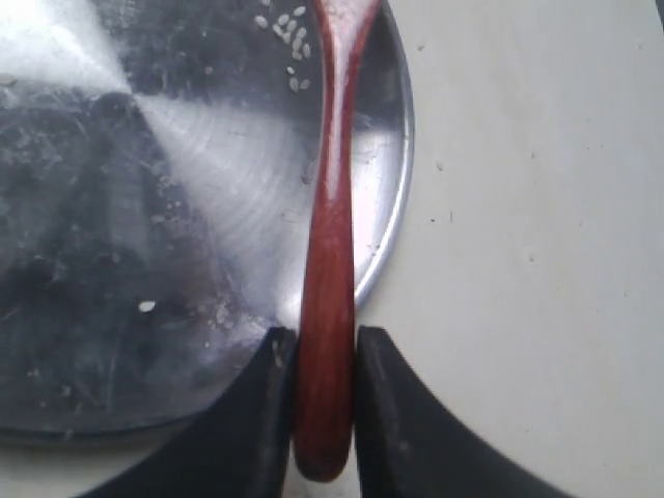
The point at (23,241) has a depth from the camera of 14.1 cm.
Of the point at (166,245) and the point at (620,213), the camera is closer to the point at (166,245).
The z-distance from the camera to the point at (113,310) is 14.9 cm.
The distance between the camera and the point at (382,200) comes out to 18.8 cm.
